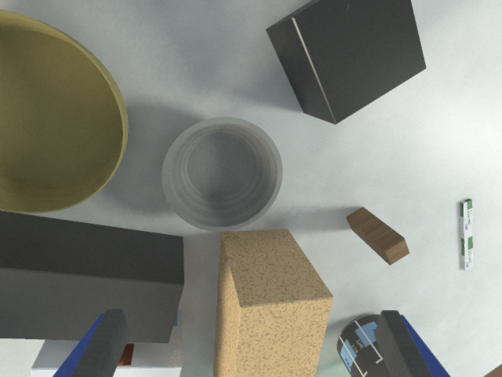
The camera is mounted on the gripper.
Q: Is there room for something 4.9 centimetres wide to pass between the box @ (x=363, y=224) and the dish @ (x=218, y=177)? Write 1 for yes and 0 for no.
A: 1
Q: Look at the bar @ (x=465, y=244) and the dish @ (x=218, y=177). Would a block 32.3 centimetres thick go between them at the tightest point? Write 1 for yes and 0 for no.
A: 0
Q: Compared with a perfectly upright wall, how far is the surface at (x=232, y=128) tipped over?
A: Approx. 28°
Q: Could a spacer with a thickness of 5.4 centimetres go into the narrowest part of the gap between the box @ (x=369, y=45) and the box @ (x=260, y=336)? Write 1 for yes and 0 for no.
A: 1
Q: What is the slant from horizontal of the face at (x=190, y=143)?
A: Approx. 57°
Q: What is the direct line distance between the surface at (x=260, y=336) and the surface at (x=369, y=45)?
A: Approx. 19.3 centimetres
